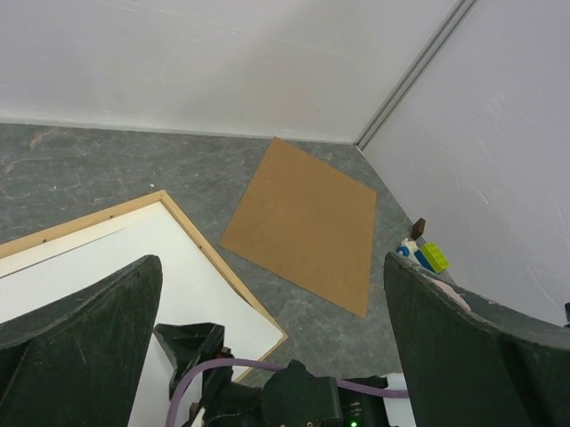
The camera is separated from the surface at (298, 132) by 102.1 cm.
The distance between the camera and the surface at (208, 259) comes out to 64.3 cm.
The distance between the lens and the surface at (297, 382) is 33.2 cm.
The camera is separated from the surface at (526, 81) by 80.7 cm.
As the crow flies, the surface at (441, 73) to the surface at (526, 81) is 20.5 cm.
